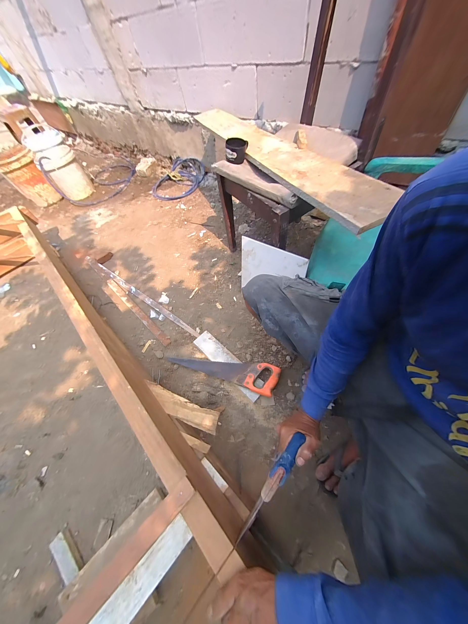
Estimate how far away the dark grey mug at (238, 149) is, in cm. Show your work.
Edge pixels: (236, 137), (236, 164)
Real size ~ 10.7 cm
Size in pixels = 164 - 137 = 27 px
Focal length ~ 200 px
Distance = focal length * real size / size in pixels = 200 * 10.7 / 27 = 79.3 cm
